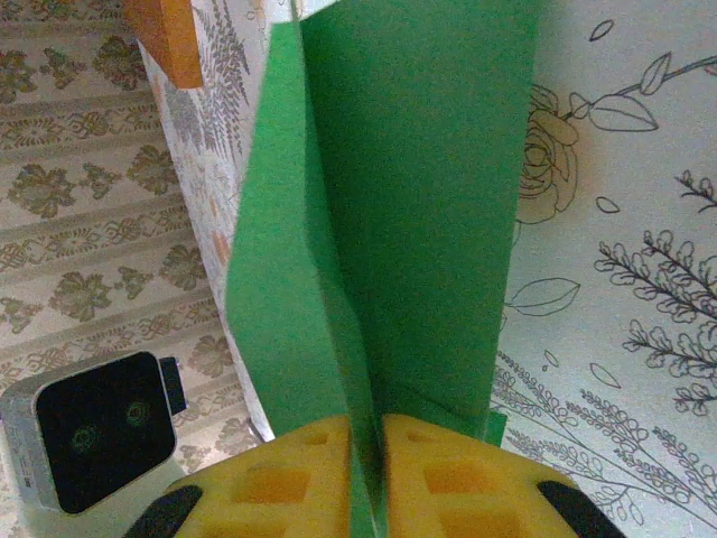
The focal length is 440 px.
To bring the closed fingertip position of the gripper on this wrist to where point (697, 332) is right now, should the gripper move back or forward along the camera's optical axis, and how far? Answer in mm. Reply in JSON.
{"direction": "back", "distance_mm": 19}

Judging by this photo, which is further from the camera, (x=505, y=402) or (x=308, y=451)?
(x=505, y=402)

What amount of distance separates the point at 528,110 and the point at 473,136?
13mm

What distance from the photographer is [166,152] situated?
605 mm

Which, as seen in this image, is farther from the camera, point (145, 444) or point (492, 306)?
point (145, 444)

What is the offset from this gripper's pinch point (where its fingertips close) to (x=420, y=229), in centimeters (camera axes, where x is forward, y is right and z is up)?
(0.6, 1.2, 4.4)

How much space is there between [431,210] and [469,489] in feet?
0.182

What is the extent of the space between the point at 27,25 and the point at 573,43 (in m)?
0.673

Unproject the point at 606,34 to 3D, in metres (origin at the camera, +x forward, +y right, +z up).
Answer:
(0.072, 0.041, 0.039)

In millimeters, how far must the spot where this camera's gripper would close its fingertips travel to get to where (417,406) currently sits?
23

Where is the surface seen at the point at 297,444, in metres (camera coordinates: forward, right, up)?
(0.076, -0.011, -0.031)

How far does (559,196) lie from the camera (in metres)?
0.089

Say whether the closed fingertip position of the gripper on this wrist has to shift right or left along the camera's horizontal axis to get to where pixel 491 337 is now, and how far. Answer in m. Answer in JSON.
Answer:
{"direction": "right", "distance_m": 0.028}

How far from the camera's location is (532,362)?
11.0 cm

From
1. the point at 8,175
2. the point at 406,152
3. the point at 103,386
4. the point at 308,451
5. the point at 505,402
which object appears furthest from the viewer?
the point at 8,175

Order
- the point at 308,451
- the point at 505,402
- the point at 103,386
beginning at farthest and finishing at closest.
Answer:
1. the point at 103,386
2. the point at 505,402
3. the point at 308,451

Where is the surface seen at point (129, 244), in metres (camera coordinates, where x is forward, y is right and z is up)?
(0.590, -0.316, 0.032)

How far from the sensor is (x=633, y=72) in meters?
0.071

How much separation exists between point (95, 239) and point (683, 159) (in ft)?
2.112

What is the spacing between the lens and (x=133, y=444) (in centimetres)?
15.0

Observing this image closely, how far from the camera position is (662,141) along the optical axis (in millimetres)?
70

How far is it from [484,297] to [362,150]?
43 millimetres

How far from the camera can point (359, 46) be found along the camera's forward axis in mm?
94

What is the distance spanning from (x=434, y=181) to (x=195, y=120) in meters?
0.335

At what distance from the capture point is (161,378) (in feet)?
0.538

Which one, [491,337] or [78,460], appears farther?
[78,460]

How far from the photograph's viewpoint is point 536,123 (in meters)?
0.089
